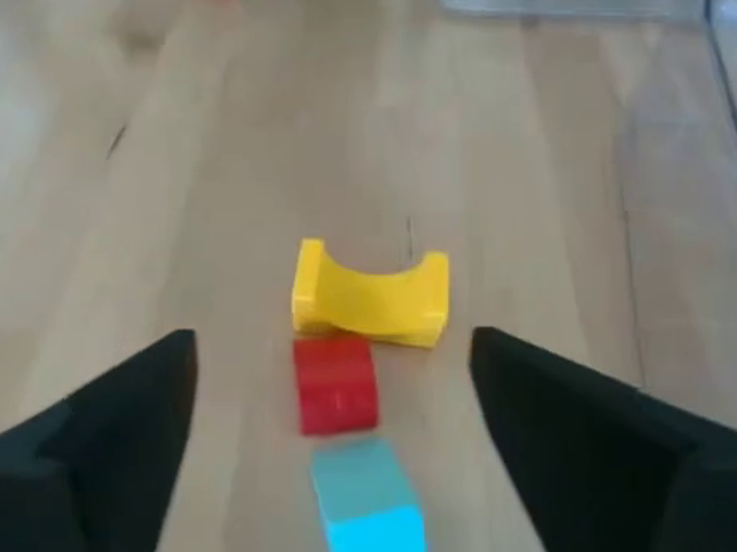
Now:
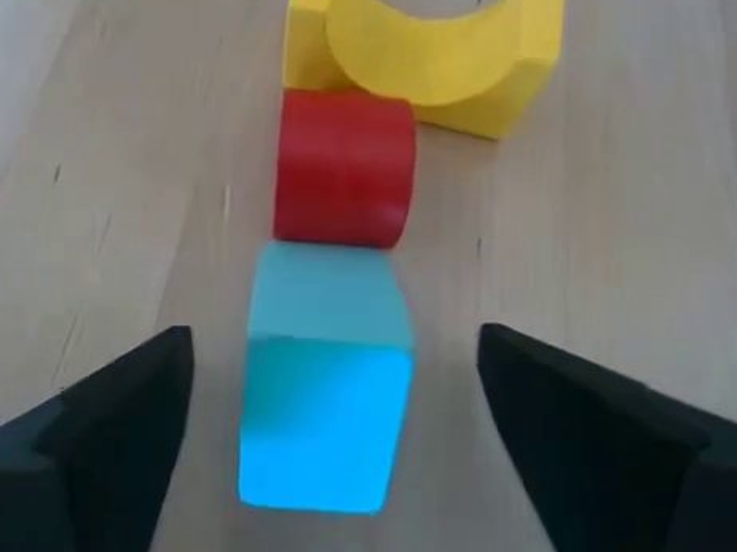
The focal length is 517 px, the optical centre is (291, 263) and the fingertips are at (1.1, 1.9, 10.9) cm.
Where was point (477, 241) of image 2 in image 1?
[423, 415]
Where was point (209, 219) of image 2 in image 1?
[257, 427]
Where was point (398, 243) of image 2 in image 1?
[379, 424]
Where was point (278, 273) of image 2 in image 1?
[324, 470]
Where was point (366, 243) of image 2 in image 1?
[360, 428]
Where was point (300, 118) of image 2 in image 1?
[308, 362]
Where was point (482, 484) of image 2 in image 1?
out of view
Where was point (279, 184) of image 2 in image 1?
[301, 402]
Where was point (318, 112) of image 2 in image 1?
[318, 356]
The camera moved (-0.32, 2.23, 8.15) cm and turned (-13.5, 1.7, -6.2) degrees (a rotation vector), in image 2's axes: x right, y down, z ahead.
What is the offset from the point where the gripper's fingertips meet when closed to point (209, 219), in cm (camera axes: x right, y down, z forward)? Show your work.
Same point in image 1: (257, 427)
Lens distortion: small
With the camera's turn undone = (257, 427) rotated by (13.5, -1.7, 6.2) degrees = (233, 295)
Shift in y = 295 - 219 = 76 px
Pixels from centre = 295 - 263 = 32 px
Depth = (focal length * move down - pixels from centre * move ahead) / shift = (517 * 2.23 - 32 * 8.15) / 76 = (1152.91 - 260.8) / 76 = 892.11 / 76 = 11.7 cm
Right of the camera = (x - centre x) * depth / focal length = (209 - 291) * 11.7 / 517 = -1.9 cm
Down from the camera = (y - centre y) * depth / focal length = (219 - 263) * 11.7 / 517 = -1.0 cm
Offset = (right, down, depth) - fingertips = (-1.9, -1.0, 11.7) - (1.1, 1.9, 10.9) = (-3.0, -2.9, 0.8) cm
Between the fingers? no
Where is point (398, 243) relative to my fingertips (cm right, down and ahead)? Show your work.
Same point in image 1: (379, 424)
Lens distortion: small
With the camera's turn undone = (379, 424) rotated by (13.5, -1.7, 6.2) degrees = (349, 304)
Shift in y = 304 - 243 = 61 px
Pixels from centre = 304 - 263 = 41 px
Depth = (focal length * move down - pixels from centre * move ahead) / shift = (517 * 2.23 - 41 * 8.15) / 61 = (1152.91 - 334.15) / 61 = 818.76 / 61 = 13.4 cm
Right of the camera = (x - centre x) * depth / focal length = (398 - 291) * 13.4 / 517 = 2.8 cm
Down from the camera = (y - centre y) * depth / focal length = (243 - 263) * 13.4 / 517 = -0.5 cm
Offset = (right, down, depth) - fingertips = (2.8, -0.5, 13.4) - (1.1, 1.9, 10.9) = (1.7, -2.4, 2.5) cm
Between the fingers? no
